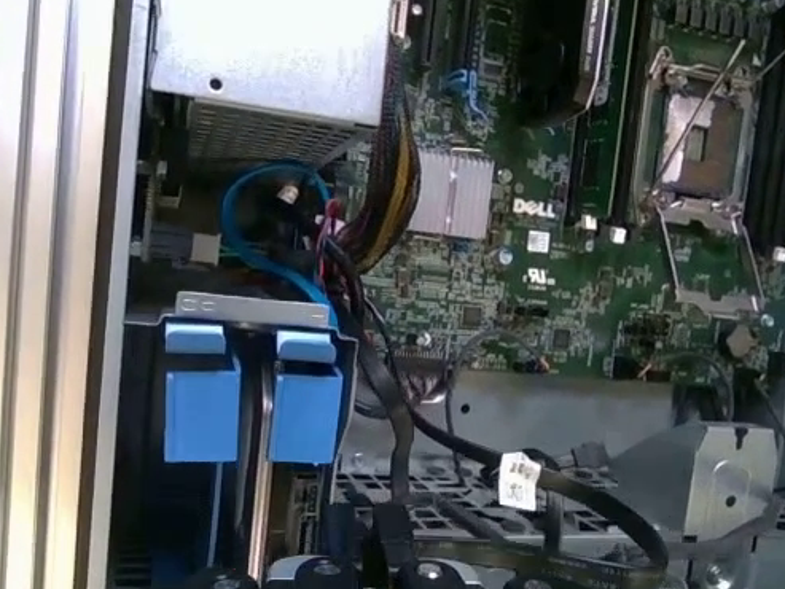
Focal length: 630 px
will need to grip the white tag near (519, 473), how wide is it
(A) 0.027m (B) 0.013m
B
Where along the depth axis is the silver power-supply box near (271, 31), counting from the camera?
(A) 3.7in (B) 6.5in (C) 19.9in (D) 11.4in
B
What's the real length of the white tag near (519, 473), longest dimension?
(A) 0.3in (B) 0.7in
B
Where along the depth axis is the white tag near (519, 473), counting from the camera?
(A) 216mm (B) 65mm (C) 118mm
A
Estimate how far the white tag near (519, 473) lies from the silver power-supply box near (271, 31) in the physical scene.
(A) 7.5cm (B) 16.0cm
B
